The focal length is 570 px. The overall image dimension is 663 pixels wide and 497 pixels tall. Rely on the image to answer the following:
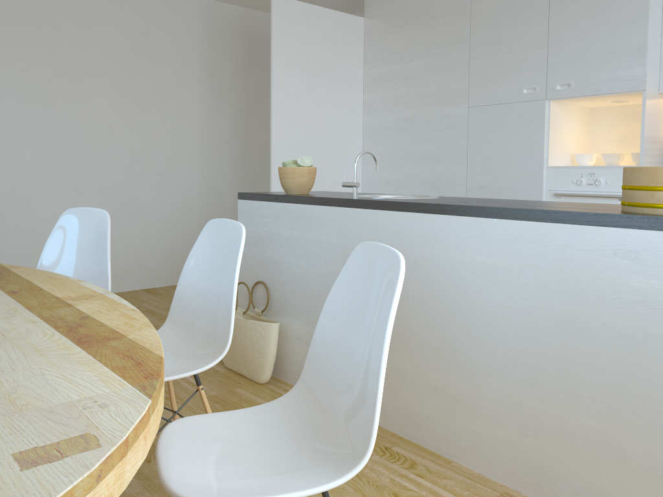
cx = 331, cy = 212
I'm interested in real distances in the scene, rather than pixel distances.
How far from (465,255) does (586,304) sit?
451mm

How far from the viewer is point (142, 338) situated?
1.14 metres

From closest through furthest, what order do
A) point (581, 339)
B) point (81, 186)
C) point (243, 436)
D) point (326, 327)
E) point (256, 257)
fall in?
point (243, 436)
point (326, 327)
point (581, 339)
point (256, 257)
point (81, 186)

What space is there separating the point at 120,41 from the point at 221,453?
4.48 metres

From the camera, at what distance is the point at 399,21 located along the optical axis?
4.63 m

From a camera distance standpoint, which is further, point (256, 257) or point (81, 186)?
point (81, 186)

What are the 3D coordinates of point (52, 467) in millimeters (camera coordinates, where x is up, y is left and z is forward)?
(-286, 313, 642)

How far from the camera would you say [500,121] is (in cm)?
396

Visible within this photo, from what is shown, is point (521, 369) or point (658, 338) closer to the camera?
point (658, 338)

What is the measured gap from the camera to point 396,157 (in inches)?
185

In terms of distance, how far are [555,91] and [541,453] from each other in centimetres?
249

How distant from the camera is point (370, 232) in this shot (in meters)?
2.41

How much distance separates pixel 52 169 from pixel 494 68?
351 centimetres

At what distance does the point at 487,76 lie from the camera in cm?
403

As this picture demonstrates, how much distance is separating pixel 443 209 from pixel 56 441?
1.62 meters

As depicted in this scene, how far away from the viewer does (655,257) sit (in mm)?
1570

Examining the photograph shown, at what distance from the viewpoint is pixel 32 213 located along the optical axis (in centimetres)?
455

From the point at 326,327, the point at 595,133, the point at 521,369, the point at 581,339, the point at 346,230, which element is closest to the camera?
the point at 326,327

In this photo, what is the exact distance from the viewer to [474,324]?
203 centimetres

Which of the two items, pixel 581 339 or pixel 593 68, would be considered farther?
pixel 593 68

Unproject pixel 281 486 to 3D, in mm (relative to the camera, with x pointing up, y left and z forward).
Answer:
(-522, 96, 1092)

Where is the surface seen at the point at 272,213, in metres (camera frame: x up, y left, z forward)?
(0.00, 0.30, 2.95)

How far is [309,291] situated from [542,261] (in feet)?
3.99
